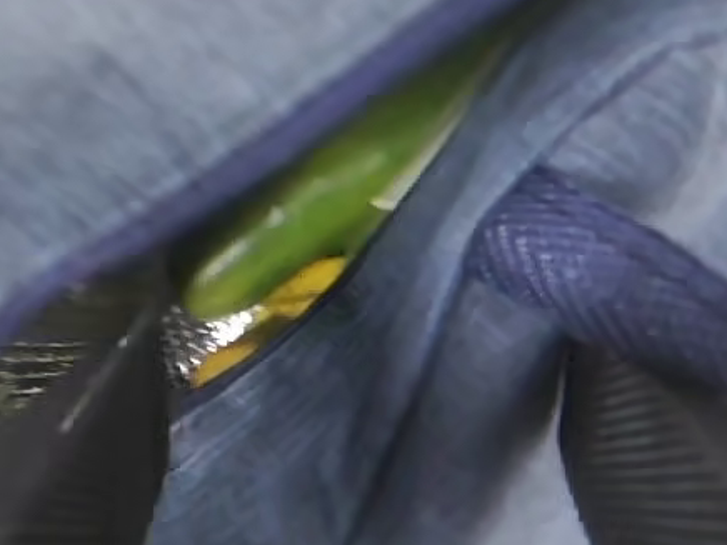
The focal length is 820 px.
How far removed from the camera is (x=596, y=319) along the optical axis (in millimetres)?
101

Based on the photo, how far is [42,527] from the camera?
8.0 cm

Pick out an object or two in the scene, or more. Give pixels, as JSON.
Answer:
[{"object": "yellow pear", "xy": [275, 297]}, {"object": "cucumber", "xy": [325, 204]}]

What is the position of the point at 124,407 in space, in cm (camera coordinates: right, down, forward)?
(-2.9, 1.6, 10.2)

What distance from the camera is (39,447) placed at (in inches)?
3.34

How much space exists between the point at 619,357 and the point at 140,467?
0.062m

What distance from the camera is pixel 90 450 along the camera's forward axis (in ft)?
0.303

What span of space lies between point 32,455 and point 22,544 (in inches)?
0.40

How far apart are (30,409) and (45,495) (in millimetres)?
14

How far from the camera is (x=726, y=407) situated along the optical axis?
0.299 feet

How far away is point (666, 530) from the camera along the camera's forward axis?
0.290 ft

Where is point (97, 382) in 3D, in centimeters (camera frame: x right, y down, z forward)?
(-3.1, 1.3, 9.7)

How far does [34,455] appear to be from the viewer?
0.084 metres

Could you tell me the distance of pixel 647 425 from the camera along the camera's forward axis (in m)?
0.092
